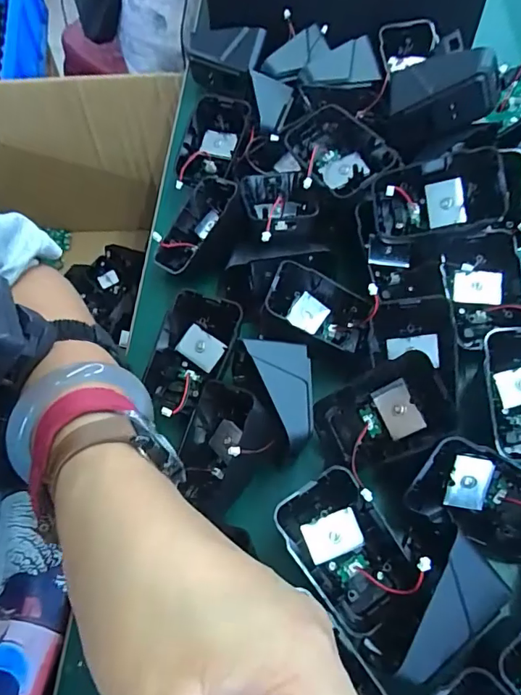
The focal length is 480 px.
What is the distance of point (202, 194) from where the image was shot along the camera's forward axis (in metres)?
0.349

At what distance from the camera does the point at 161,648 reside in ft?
0.403

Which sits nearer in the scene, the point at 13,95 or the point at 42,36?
the point at 13,95

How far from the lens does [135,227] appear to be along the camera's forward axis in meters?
0.820

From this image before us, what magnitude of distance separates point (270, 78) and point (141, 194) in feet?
1.362

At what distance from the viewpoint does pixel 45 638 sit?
0.224m

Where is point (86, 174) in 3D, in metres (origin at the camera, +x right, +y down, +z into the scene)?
(-0.260, -0.252, 0.747)

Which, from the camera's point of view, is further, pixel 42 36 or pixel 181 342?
pixel 42 36

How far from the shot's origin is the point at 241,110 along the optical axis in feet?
1.249

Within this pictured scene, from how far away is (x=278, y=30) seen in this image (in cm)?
43.1

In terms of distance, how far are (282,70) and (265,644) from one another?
409mm

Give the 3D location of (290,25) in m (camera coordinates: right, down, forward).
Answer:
(0.024, -0.256, 0.425)

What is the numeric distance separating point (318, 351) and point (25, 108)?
60.9 centimetres

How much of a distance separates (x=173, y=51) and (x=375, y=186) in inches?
27.54

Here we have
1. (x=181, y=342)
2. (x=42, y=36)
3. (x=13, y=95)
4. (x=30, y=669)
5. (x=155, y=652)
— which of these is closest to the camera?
(x=155, y=652)

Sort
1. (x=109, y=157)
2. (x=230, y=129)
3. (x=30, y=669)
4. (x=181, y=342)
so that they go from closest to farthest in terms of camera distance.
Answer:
(x=30, y=669)
(x=181, y=342)
(x=230, y=129)
(x=109, y=157)

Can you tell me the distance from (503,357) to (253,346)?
134 millimetres

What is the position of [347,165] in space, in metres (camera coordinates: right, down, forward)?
(0.055, -0.114, 0.328)

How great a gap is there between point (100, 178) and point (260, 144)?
46.6 cm

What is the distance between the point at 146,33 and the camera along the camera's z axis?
83.4 centimetres

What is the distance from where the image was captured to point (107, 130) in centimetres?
69.6

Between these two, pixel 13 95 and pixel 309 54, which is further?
pixel 13 95

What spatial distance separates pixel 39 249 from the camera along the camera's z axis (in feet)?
0.910
